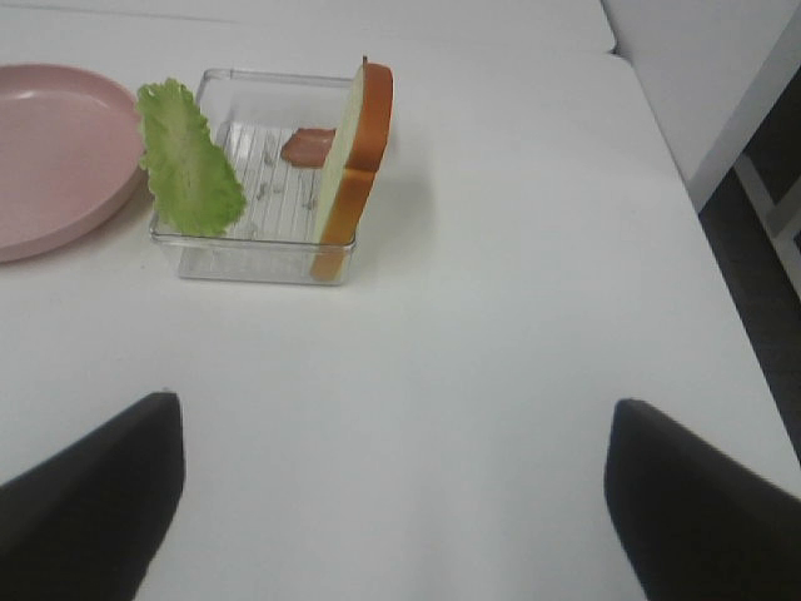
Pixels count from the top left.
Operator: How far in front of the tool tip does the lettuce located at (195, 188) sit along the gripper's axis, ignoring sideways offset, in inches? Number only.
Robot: 13.8
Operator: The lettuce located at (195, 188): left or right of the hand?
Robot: left
